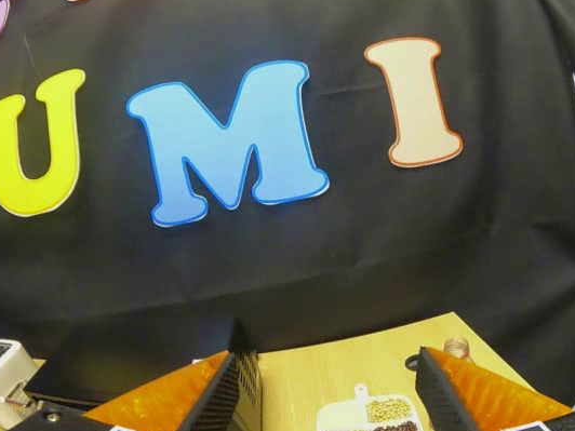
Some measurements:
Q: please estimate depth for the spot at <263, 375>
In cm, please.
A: About 62.6 centimeters
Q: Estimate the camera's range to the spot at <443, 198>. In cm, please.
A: About 64.9 centimeters
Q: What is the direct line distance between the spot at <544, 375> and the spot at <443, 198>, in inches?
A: About 23.9 inches
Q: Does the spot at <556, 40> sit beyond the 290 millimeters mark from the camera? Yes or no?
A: Yes
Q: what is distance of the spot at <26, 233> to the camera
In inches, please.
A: About 23.9 inches
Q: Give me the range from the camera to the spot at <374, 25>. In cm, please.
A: About 57.4 centimeters
